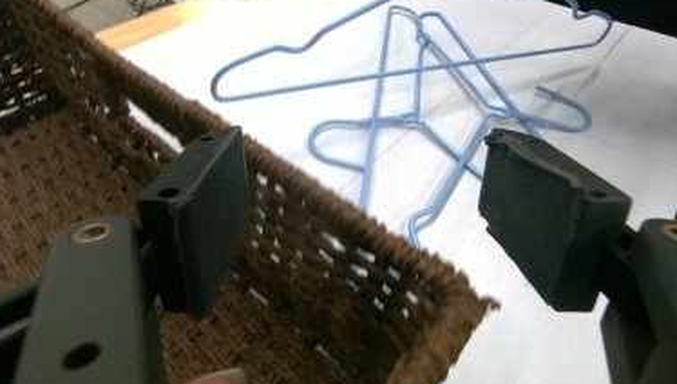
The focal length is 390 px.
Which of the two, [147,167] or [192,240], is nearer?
[192,240]

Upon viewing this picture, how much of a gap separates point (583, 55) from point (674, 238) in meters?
0.453

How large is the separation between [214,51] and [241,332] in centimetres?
30.9

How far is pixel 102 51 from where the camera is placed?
0.688 feet

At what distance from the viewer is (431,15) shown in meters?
0.487

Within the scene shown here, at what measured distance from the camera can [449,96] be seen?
1.237 feet

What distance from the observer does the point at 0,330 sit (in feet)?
0.213

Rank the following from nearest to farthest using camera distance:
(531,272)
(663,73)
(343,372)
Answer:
(531,272)
(343,372)
(663,73)

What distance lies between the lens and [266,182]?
161 millimetres

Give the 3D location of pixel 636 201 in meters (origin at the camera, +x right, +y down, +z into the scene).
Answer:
(0.227, 0.008, 0.297)

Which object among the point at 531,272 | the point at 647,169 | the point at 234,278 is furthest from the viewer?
the point at 647,169

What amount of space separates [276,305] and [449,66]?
309 mm

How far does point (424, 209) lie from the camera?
285 millimetres

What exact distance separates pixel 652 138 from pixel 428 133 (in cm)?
20.2

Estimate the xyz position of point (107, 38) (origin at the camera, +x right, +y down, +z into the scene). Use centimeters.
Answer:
(-27.4, -18.2, 46.2)

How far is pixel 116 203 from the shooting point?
274 millimetres

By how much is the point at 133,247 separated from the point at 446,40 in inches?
17.70

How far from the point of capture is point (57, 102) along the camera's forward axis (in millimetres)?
338

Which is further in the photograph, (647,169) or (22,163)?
(647,169)

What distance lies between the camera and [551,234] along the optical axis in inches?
3.34

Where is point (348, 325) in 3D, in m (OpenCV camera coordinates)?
(0.004, 0.057, 0.170)

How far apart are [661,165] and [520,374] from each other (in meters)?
0.236

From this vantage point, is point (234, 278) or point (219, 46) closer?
point (234, 278)
